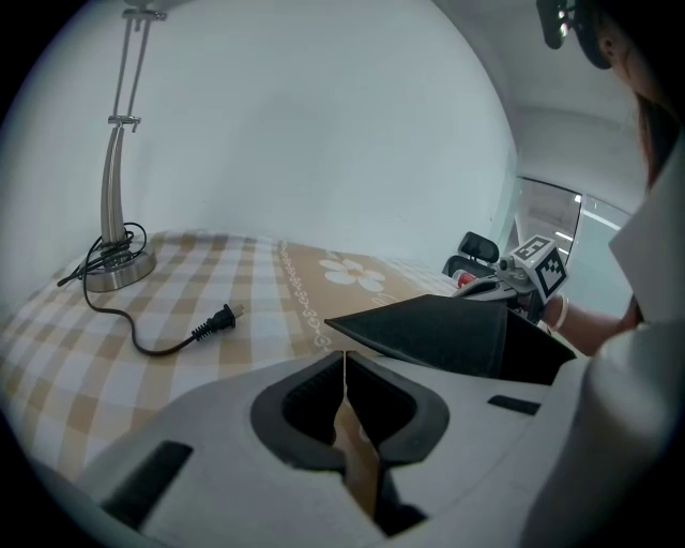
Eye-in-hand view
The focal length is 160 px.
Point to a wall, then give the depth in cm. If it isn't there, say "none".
[322, 130], 36.1 cm
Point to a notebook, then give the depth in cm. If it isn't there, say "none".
none
